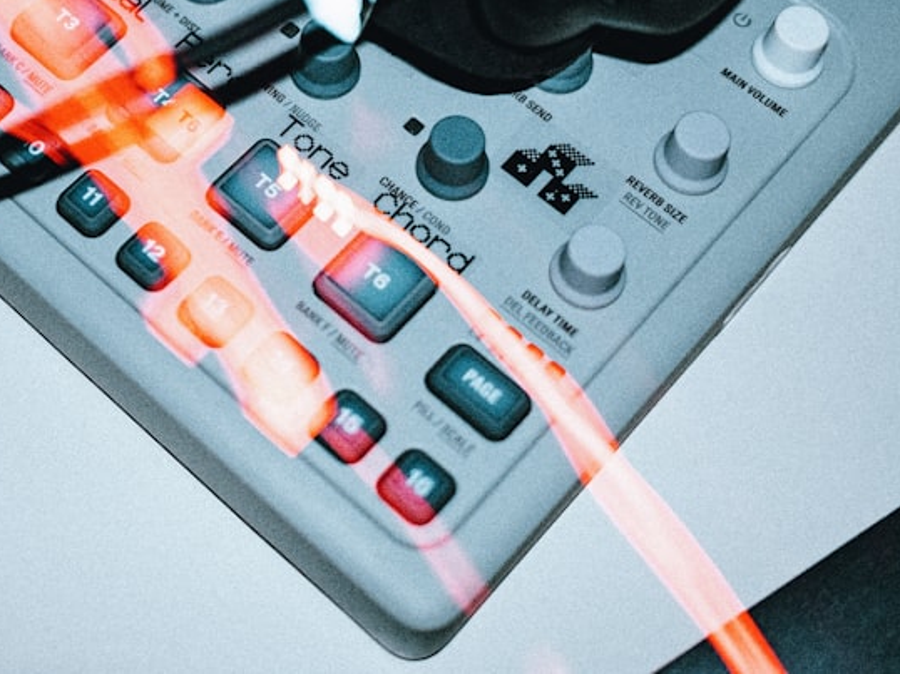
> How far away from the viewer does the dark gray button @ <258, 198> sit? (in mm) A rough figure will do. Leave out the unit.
409
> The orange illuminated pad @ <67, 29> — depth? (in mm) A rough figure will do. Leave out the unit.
428
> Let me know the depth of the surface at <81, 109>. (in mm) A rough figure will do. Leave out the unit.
421
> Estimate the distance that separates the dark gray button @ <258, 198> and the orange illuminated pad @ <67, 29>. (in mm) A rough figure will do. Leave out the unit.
55
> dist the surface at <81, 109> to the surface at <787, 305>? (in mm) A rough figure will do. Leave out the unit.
153
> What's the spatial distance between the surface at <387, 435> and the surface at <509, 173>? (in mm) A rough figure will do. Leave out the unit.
61
